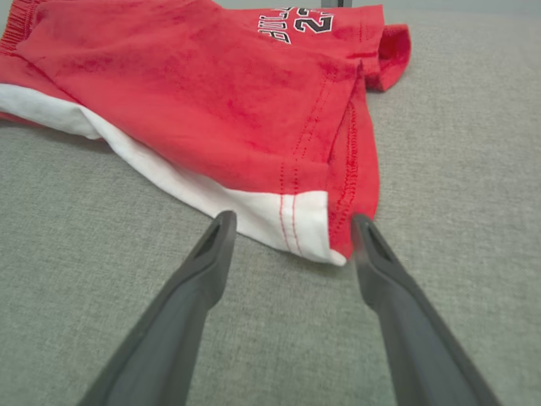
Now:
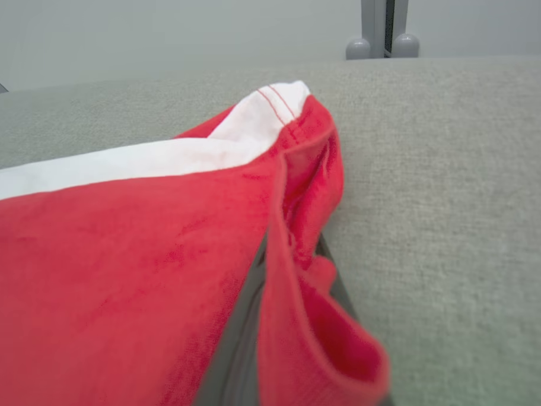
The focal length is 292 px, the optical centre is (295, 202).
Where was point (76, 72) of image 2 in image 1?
hidden
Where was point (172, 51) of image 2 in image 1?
hidden
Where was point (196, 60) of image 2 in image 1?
hidden
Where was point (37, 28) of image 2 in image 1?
out of view
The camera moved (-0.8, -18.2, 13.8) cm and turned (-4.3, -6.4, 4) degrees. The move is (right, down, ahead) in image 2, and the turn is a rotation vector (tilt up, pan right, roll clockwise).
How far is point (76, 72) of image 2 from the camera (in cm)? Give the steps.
Same point in image 1: hidden, so can't triangulate
Depth by eye ≈ 63.5 cm
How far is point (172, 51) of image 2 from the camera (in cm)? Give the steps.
Same point in image 1: hidden, so can't triangulate
Depth by eye ≈ 53.9 cm
